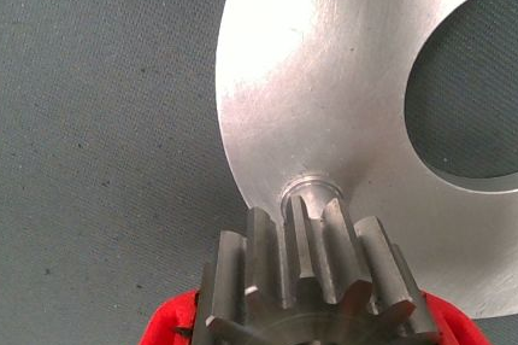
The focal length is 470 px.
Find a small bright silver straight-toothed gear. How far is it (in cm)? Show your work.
Position in the image: (316, 332)
Opposite edges: (193, 332), (428, 312)
Size in the image = √((428 − 193)² + (332 − 312)²) = 236 px
Actual size ≈ 3.9 cm
Depth = focal length × actual size / size in the image = 470 × 3.9 / 236 = 7.8 cm
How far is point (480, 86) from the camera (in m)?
0.12
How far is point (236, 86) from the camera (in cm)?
10.8
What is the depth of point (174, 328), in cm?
8.1
